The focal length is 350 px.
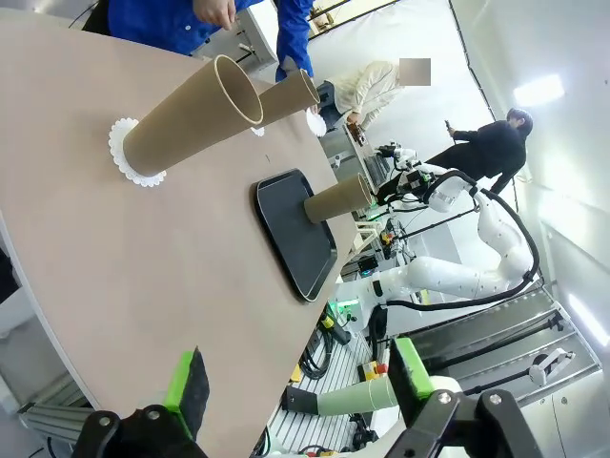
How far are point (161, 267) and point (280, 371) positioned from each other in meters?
0.26

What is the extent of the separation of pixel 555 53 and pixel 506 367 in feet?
10.39

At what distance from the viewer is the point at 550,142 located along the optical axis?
2.79 metres

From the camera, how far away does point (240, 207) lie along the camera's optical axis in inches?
23.13

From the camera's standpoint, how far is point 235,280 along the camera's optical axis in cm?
49.9

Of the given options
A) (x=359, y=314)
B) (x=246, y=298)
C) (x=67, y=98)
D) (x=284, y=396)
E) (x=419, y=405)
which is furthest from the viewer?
(x=359, y=314)

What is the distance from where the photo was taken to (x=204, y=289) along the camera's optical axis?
0.43 metres

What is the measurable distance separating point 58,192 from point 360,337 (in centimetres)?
127.1

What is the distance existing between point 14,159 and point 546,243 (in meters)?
4.89

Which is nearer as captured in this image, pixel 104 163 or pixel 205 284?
pixel 104 163

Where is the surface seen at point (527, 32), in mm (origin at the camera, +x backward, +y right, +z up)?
(-2252, 2014, 1791)

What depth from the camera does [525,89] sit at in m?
2.81

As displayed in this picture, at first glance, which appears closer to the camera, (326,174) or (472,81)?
(326,174)

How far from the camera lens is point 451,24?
2.65m

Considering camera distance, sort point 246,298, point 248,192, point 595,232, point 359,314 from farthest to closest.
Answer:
point 595,232
point 359,314
point 248,192
point 246,298

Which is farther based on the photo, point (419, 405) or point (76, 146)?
point (76, 146)

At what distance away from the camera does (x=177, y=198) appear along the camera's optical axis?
0.44m

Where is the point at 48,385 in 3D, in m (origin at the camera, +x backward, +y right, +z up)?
(-0.736, -0.740, -0.441)

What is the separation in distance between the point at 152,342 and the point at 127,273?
0.08 meters

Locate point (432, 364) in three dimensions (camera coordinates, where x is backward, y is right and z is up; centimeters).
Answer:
(-337.2, 139.3, -141.3)

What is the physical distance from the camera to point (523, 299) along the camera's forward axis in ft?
12.61

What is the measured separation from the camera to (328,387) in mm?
952

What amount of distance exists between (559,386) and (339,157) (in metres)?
3.02
